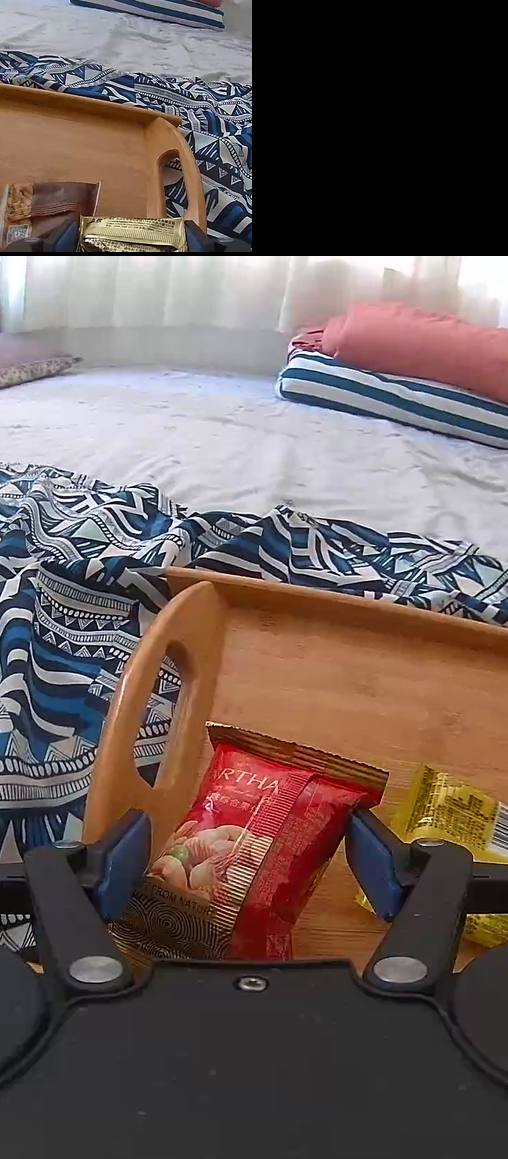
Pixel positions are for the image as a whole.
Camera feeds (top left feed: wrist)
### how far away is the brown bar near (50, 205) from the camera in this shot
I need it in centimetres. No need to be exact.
Roughly 18cm.

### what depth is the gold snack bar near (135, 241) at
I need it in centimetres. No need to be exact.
Roughly 13cm.

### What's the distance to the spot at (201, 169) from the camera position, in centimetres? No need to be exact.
That's 29cm.

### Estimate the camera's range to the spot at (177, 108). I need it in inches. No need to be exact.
Estimated at 16in.

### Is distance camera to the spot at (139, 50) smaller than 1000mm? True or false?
true

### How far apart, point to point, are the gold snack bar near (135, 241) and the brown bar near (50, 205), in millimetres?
It's about 80mm.

